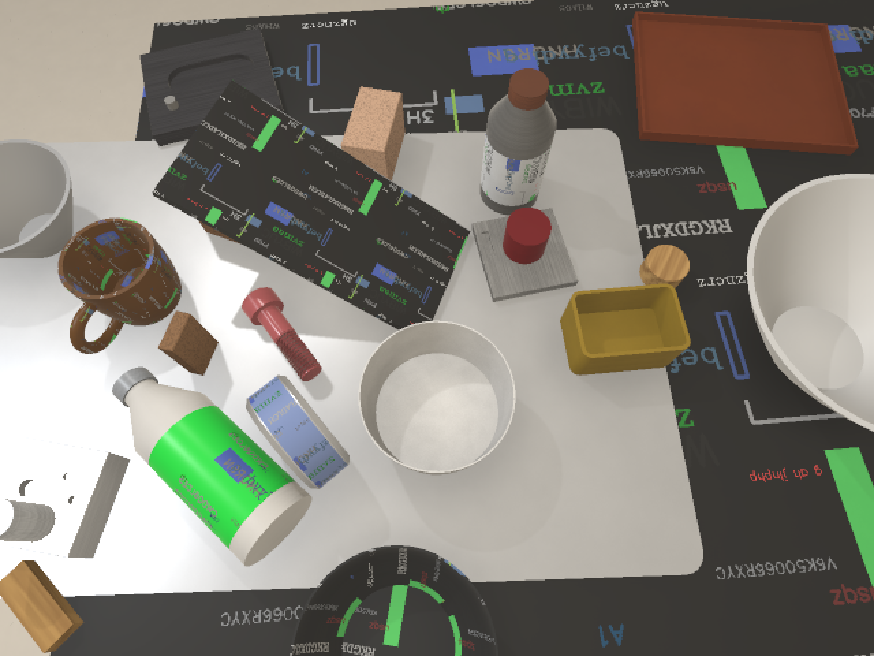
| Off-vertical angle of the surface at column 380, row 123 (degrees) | 90 |
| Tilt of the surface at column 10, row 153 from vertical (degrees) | 26 |
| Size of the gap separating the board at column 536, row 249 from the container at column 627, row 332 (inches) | 1.0 |
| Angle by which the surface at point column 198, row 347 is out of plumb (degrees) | 0 |
